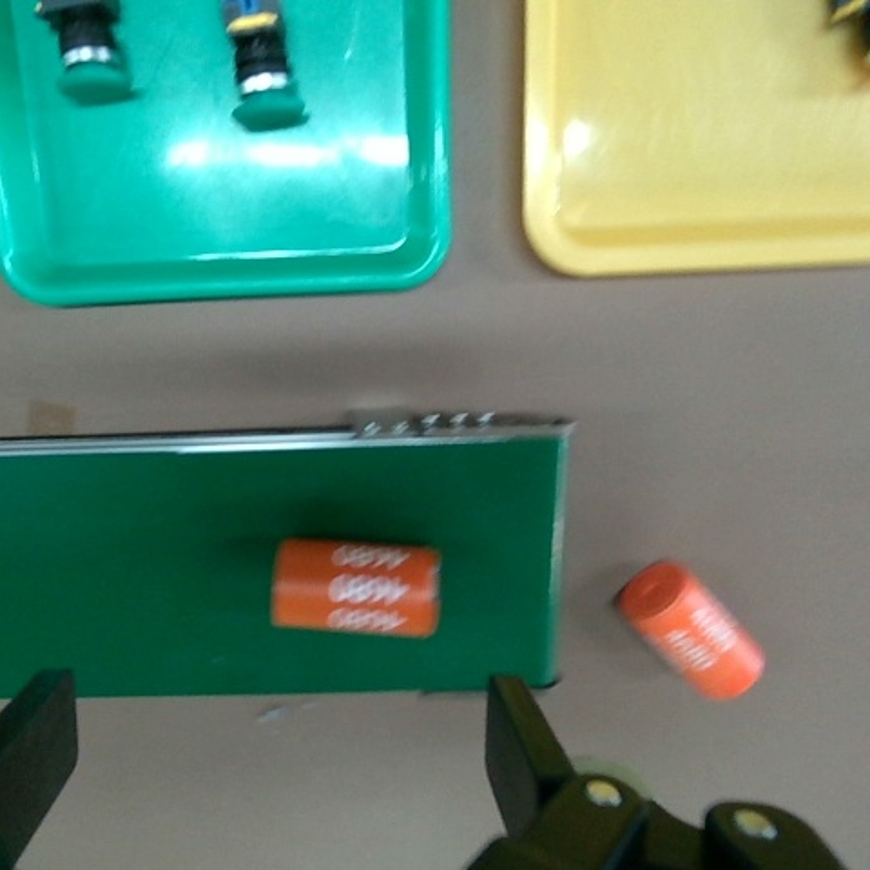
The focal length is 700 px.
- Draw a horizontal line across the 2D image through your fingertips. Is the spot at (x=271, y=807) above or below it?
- The spot at (x=271, y=807) appears below the fingertips in the 2D image.
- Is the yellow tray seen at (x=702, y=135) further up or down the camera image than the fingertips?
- In the camera image, the yellow tray seen at (x=702, y=135) appears further up.
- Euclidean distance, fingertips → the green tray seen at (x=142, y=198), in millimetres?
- Estimated at 324 millimetres.
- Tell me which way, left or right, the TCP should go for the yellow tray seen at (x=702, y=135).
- My answer: right.
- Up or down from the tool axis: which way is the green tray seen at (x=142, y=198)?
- The gripper should go up.
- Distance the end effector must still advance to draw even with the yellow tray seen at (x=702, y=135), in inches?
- Approx. 10 inches.
